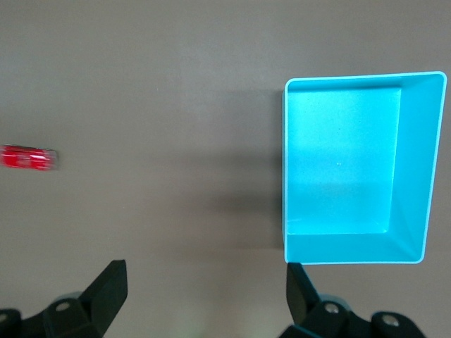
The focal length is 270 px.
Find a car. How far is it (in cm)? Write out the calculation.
Pixel: (16, 156)
Edges: (27, 167), (29, 147)
Apparent size = √((29 - 27)² + (167 - 147)²) = 20 px
Physical size ≈ 4.3 cm
Distance from the camera = focal length × physical size / apparent size = 270 × 4.3 / 20 = 58.0 cm
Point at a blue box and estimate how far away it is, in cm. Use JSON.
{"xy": [362, 134], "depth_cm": 52.9}
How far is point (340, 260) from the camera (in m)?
0.496
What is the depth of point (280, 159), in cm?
54.9
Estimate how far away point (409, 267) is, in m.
0.584
